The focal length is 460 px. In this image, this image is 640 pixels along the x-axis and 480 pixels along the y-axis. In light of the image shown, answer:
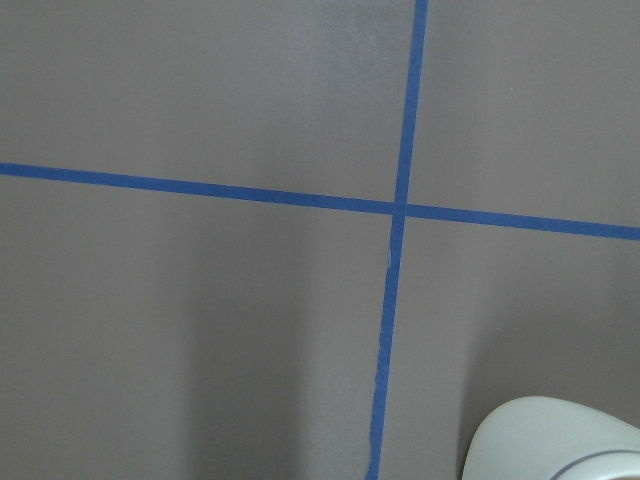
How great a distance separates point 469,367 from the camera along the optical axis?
357 mm

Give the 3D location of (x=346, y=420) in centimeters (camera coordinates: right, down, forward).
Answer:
(2.0, 14.2, 36.0)

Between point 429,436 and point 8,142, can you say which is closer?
point 429,436

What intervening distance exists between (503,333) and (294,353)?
16.3 centimetres

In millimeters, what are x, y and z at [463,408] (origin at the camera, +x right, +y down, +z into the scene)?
(110, 131, 356)

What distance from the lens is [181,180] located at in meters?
0.37

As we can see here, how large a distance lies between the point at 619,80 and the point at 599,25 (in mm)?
47

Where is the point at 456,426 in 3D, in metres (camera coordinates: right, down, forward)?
(0.104, 0.145, 0.356)

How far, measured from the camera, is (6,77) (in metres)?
0.38

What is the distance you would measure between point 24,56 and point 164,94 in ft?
0.41

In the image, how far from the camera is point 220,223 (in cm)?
37.1

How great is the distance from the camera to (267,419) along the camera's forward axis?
1.190ft

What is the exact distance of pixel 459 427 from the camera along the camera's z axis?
1.167 ft

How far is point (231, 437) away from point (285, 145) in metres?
0.23

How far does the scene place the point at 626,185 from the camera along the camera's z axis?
35.8 cm

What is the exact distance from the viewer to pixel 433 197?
36.4 centimetres

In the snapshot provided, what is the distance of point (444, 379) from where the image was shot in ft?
1.17

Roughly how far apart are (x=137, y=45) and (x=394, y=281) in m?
0.28

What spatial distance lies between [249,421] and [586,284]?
0.28 m

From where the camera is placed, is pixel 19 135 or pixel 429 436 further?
pixel 19 135
